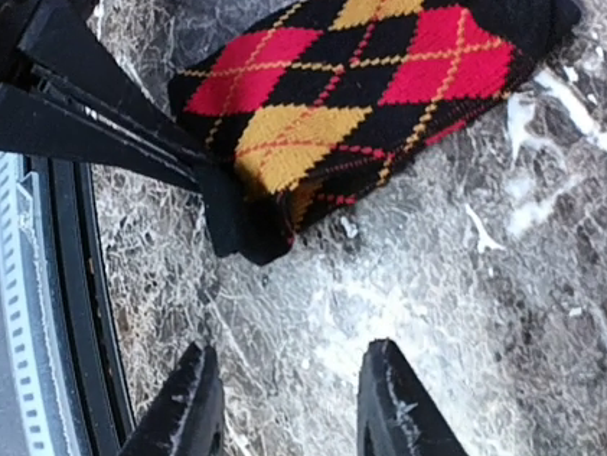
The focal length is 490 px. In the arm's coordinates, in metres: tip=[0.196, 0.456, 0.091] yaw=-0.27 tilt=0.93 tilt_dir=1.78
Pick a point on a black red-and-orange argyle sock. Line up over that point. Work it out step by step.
Black red-and-orange argyle sock: pixel (439, 19)
Where the gripper would land: (430, 328)
Gap right in the picture ≈ 0.012 m
Gap up in the picture ≈ 0.096 m
Picture right, in the arm's axes = (cos(yaw), sin(yaw)) = (cos(-0.27), sin(-0.27)) = (0.964, -0.267)
Picture up, in the arm's axes = (-sin(yaw), cos(yaw)) = (0.267, 0.964)
Move = gap right × picture right + gap up × picture up = 0.012 × (0.964, -0.267) + 0.096 × (0.267, 0.964) = (0.037, 0.089) m
Target = tip + move = (0.196, 0.456) + (0.037, 0.089) = (0.233, 0.545) m
Length of the move = √(0.037² + 0.089²) = 0.096 m
Lined up before the move (within 0.02 m)? 0.096 ≥ 0.02, so no
